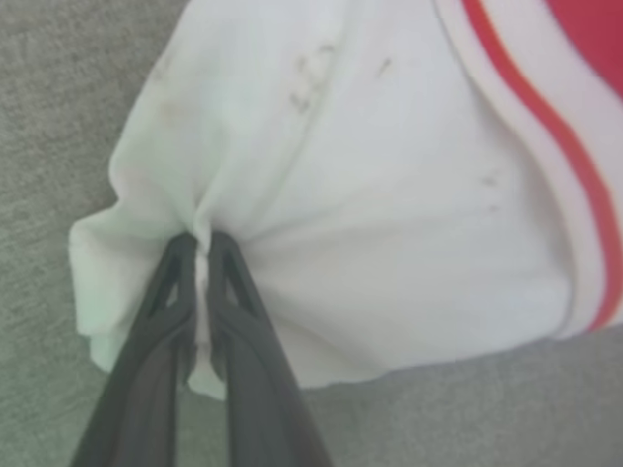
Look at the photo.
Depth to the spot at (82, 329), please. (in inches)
It's about 3.3 inches away.
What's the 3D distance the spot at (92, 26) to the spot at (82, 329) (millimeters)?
Best guess: 59 millimeters.
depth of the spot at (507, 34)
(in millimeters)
I'd estimate 98 millimeters.
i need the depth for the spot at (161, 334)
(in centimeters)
7.1 centimeters or so.
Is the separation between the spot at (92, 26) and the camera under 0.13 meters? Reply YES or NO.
YES
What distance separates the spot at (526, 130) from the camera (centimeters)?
10.4 centimeters from the camera.
